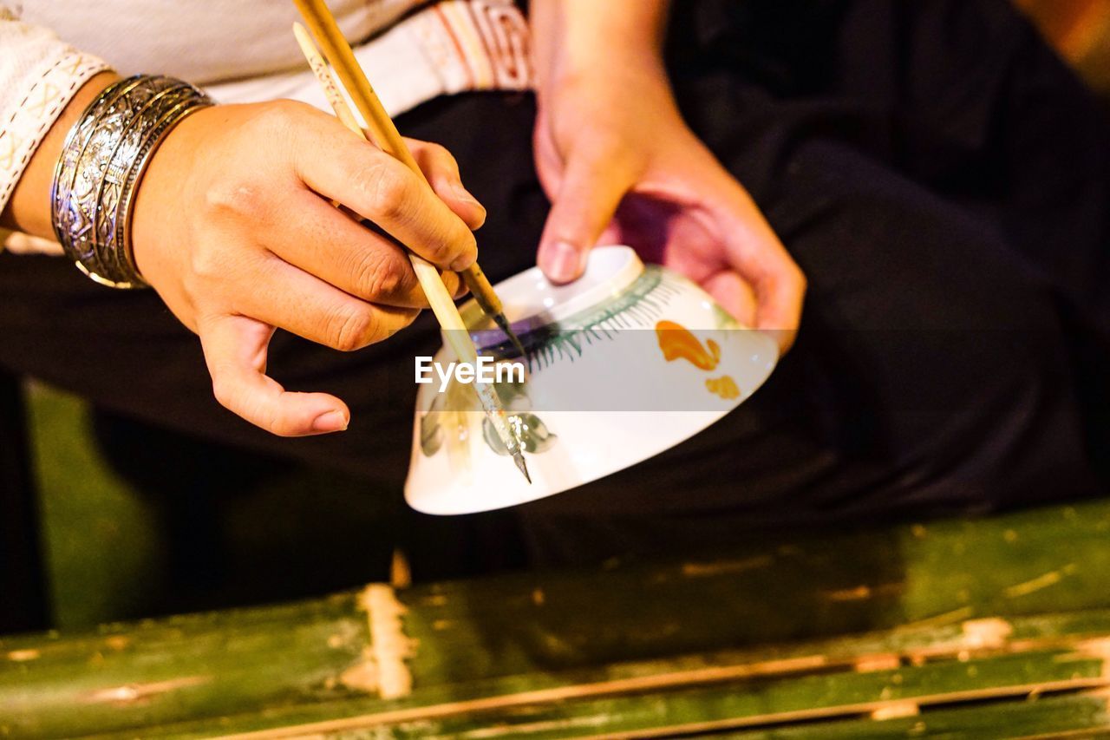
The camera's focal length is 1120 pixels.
Question: Assess if the spot at (814, 415) is at a larger distance from the camera than the white ceramic bowl.
Options: Yes | No
Answer: Yes

Question: Is the silver bangle bracelet in excess of 0.2 metres from the lens?
Options: No | Yes
Answer: Yes

Question: How far apart, point to point, are the white ceramic bowl at pixel (585, 383) and the silver bangle bracelet at pixel (114, 171)?
Options: 0.08 metres | 0.16 metres
Answer: 0.16 metres

Question: Compute the depth of the bamboo brush handle at pixel (420, 264) in camera coordinates.
Options: 0.58 metres | 0.19 metres | 0.33 metres | 1.02 metres
Answer: 0.33 metres

Question: Can you tell me whether the spot at (447, 453) or the spot at (372, 619) is closer to the camera?
Options: the spot at (372, 619) | the spot at (447, 453)
Answer: the spot at (447, 453)

Question: How far is the spot at (778, 294) away from the bamboo brush handle at pixel (420, 264)?
Options: 0.12 metres | 0.08 metres | 0.30 metres | 0.19 metres
Answer: 0.19 metres

Question: What's the distance to the spot at (778, 294) from the camera position?
Options: 0.95 metres | 0.47 metres
Answer: 0.47 metres

